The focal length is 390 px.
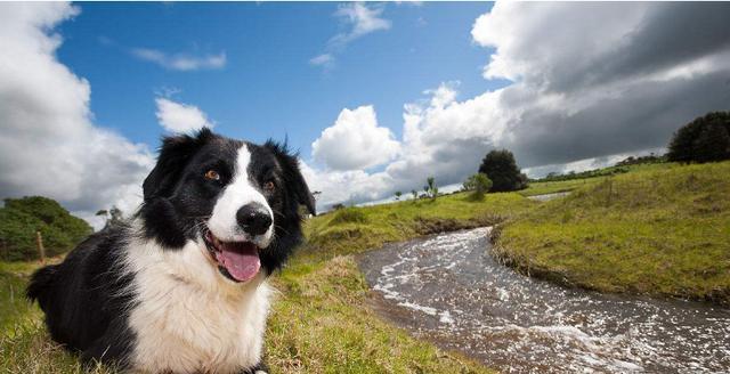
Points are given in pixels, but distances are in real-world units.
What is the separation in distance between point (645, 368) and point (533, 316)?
2.86m

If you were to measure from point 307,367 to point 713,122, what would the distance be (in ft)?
132

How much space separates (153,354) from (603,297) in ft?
35.8

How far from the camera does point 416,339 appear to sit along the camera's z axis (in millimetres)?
8047

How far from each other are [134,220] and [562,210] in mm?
19667

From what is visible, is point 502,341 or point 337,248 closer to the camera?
point 502,341

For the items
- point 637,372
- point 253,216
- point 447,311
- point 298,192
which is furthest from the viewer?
point 447,311

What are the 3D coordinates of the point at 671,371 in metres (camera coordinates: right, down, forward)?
(5.12, 3.08, 6.45)

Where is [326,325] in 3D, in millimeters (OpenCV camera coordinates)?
(-625, 2266, 6309)

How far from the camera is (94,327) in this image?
329 centimetres

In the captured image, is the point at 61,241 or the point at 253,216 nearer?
the point at 253,216

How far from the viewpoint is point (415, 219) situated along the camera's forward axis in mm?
28516

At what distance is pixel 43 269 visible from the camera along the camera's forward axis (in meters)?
4.53

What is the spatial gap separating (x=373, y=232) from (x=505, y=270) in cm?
1129

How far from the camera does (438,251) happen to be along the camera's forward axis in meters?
19.1

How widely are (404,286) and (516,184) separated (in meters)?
59.5

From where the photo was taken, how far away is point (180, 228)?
3.15 meters

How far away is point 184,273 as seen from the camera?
3.10m

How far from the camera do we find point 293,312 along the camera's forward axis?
6672mm

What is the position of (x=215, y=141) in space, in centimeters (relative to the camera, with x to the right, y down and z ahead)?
(-140, -42, 360)

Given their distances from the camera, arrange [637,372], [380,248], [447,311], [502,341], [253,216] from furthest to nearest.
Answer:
[380,248] → [447,311] → [502,341] → [637,372] → [253,216]

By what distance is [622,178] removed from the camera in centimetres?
1925
